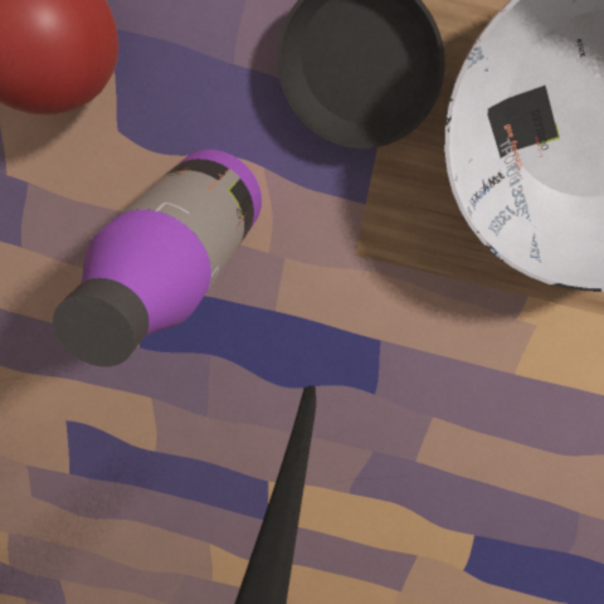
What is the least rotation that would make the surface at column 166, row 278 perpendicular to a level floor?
23°.
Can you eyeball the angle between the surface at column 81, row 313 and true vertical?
90°.
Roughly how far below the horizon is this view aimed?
57°.
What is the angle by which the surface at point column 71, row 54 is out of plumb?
39°.
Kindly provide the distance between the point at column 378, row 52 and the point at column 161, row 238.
12.9 cm.
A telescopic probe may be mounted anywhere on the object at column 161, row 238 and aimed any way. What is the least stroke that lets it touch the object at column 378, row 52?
4.5 cm.
